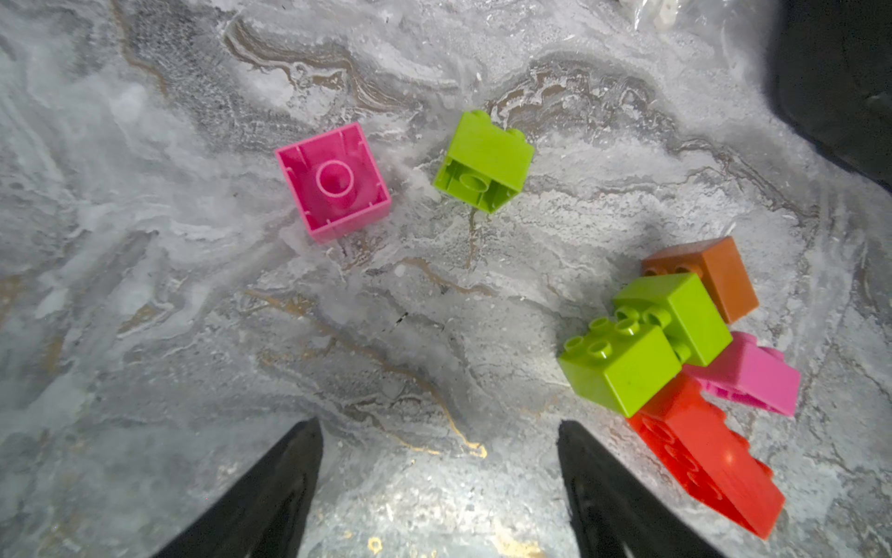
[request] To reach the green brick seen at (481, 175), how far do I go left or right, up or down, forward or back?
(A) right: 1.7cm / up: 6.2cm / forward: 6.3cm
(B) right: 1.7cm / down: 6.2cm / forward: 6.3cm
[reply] A
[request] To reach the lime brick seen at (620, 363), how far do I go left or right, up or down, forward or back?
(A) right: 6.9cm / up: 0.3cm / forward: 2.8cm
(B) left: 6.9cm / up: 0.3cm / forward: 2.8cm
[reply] A
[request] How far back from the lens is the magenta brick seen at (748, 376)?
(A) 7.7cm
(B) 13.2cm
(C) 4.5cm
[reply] B
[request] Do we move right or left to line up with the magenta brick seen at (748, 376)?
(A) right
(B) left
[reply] A
